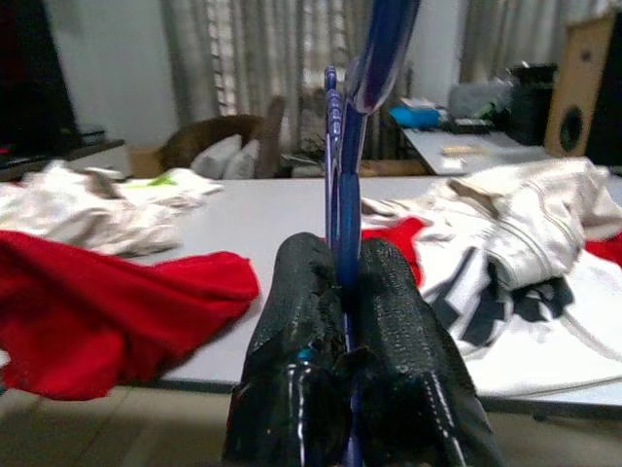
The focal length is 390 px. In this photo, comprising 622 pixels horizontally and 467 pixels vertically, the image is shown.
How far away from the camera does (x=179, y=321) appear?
33.9 centimetres

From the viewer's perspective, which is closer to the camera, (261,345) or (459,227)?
(261,345)

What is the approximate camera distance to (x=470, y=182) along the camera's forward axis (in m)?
0.55

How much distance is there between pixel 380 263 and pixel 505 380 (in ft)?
0.93

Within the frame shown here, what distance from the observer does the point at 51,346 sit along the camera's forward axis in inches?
10.89

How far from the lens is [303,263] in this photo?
3.03 inches

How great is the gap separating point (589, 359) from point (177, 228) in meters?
0.61

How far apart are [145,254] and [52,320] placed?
326 millimetres

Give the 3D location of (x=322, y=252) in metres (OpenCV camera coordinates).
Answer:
(0.003, 0.005, 0.081)

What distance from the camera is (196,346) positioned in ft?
1.20

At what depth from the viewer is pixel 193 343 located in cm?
35.7

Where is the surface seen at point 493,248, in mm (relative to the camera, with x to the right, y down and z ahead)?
(175, 19, 365)

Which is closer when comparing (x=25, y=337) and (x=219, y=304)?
(x=25, y=337)

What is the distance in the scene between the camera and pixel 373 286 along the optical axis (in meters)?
0.07

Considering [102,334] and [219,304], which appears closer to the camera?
[102,334]

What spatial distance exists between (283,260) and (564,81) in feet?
4.13

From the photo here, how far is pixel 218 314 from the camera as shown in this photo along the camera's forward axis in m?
0.37

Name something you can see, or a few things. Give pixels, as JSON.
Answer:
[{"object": "blue hanger", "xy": [342, 185]}]
